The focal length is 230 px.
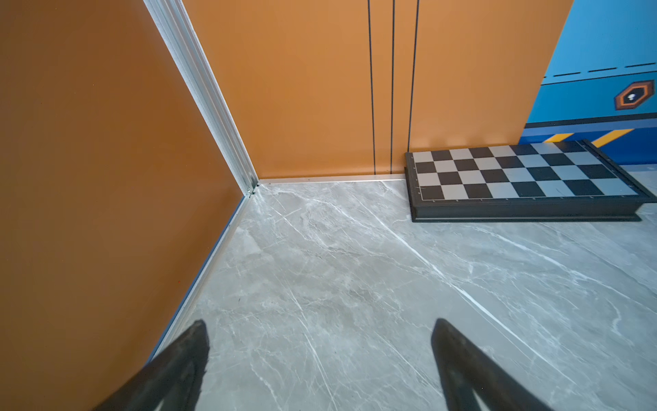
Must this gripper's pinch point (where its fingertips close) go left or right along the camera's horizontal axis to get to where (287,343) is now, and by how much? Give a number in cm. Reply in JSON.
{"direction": "left", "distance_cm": 4.5}

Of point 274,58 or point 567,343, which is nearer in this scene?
point 567,343

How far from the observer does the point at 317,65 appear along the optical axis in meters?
0.43

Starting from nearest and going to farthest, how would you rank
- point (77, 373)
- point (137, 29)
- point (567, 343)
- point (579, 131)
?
1. point (567, 343)
2. point (77, 373)
3. point (137, 29)
4. point (579, 131)

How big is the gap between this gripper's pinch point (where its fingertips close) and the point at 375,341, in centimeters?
24.6

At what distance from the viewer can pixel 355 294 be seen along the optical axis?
1.137ft

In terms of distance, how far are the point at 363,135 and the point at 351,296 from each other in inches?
12.54

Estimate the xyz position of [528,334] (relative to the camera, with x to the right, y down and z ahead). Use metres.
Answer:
(0.246, 0.147, 0.272)

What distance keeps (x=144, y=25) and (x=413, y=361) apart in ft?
2.02

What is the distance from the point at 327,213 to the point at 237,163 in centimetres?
27.9

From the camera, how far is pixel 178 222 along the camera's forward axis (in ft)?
1.46

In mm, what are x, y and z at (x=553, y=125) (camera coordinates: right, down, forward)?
(429, -130, 422)

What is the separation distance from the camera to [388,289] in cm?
34.2

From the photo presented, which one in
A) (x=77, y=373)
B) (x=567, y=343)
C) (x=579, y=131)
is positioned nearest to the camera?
(x=567, y=343)

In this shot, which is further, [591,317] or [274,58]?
[274,58]

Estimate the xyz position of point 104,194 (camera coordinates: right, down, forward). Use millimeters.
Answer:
(-309, -10, 330)

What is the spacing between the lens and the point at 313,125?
1.691 feet

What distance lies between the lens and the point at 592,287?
0.29m

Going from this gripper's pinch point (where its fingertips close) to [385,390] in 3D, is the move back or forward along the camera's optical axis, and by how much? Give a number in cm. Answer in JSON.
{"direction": "forward", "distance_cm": 16.8}

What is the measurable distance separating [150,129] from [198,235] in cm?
20.9

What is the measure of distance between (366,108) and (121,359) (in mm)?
575

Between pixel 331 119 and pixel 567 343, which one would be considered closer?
pixel 567 343

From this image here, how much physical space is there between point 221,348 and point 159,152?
32.2 cm

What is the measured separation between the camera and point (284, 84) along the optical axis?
0.47 metres

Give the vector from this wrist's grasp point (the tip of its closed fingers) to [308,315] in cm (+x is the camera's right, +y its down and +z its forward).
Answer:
(-1.7, 10.5, 24.5)

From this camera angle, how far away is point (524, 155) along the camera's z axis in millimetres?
426

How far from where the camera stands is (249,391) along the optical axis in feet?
0.94
